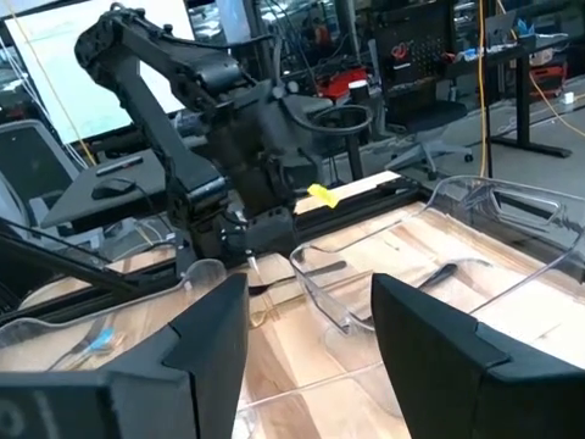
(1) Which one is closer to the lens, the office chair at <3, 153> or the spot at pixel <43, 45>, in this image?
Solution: office chair at <3, 153>
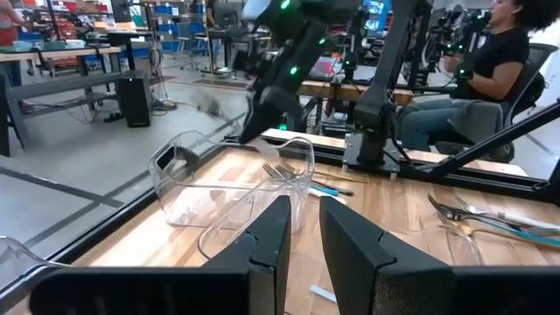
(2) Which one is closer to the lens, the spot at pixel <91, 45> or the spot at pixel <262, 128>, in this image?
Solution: spot at pixel <262, 128>
